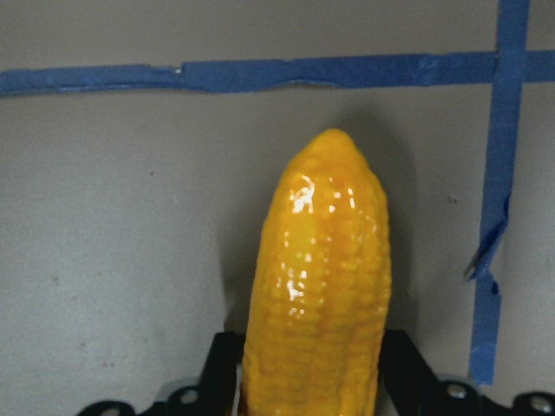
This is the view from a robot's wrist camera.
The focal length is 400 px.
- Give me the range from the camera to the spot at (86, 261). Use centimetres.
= 14.1
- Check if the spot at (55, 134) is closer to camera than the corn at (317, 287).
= no
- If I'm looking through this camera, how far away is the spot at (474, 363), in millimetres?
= 155
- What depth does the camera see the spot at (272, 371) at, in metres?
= 0.112
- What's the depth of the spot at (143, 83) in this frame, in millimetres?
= 127
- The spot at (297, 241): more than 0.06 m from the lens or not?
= yes
